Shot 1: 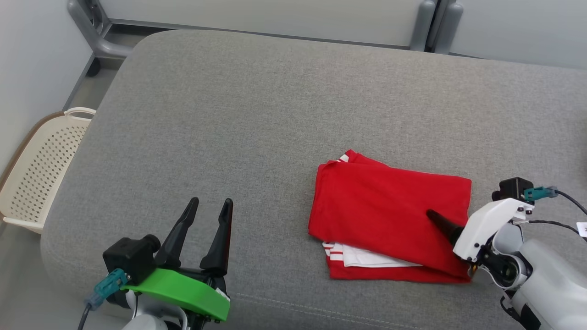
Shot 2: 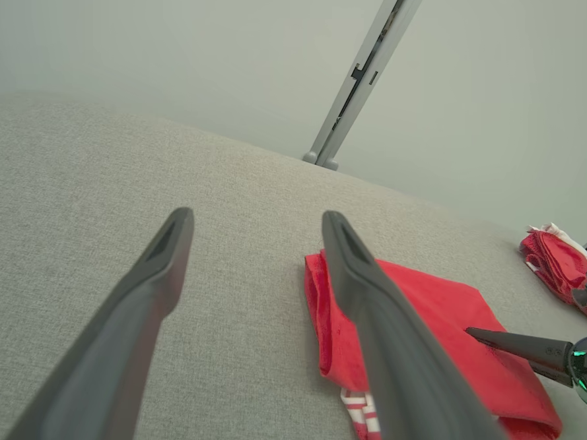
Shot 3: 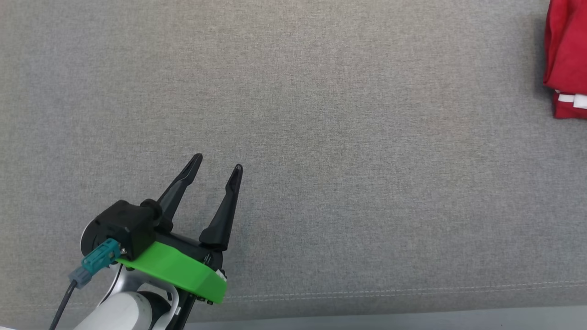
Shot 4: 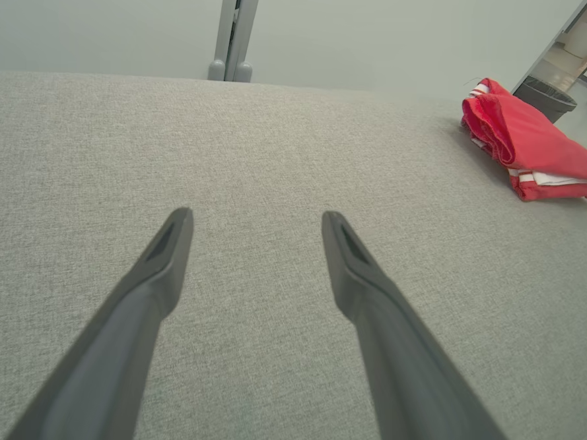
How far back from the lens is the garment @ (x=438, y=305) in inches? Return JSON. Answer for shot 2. {"answer_in": 14.7}
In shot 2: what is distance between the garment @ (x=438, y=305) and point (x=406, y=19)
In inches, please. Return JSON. {"answer_in": 27.1}
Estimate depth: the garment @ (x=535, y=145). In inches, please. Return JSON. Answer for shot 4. {"answer_in": 17.1}
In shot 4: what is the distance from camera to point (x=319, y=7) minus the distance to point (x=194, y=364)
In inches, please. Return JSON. {"answer_in": 22.0}
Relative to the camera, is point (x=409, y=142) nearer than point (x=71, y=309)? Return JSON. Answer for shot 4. {"answer": false}
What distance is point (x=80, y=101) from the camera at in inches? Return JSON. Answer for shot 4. {"answer_in": 11.3}
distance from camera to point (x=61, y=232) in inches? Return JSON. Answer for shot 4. {"answer_in": 7.6}
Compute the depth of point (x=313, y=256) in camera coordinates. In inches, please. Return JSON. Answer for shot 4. {"answer_in": 10.0}
